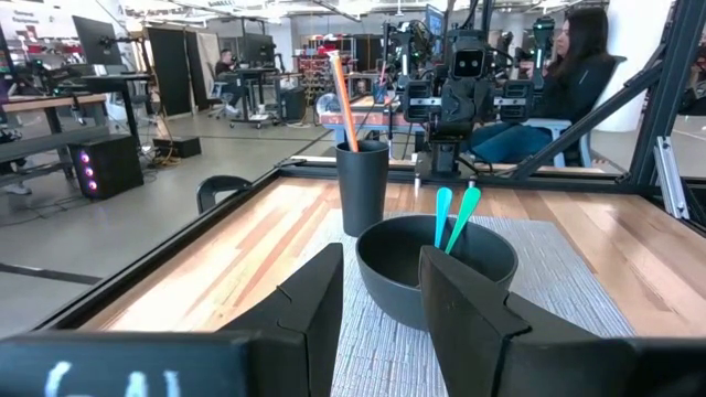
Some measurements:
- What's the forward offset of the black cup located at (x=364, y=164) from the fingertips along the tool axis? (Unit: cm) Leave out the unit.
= 38
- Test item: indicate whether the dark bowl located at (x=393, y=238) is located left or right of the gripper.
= right
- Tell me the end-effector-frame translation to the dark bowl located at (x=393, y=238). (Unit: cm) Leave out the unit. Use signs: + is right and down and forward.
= (3, 12, 27)
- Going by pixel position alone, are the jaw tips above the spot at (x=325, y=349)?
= yes
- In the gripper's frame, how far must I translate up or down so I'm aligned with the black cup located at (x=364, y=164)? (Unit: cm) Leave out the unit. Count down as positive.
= 6
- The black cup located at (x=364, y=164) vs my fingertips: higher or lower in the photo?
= higher
